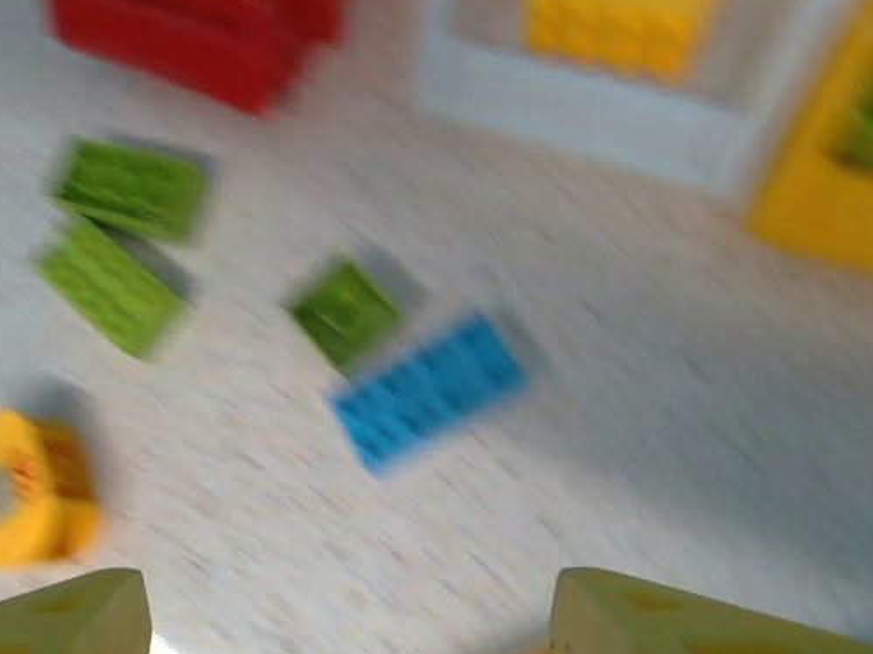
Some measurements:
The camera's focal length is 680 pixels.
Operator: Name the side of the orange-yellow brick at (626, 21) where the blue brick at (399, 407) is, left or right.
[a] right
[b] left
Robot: b
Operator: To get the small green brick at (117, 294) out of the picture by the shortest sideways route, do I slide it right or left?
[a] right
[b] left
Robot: b
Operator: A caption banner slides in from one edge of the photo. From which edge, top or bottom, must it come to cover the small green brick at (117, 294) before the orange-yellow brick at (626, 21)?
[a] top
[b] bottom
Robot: b
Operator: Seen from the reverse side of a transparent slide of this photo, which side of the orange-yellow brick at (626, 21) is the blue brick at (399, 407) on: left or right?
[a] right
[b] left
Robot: a
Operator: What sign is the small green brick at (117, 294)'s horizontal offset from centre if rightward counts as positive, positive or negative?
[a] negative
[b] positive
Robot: a
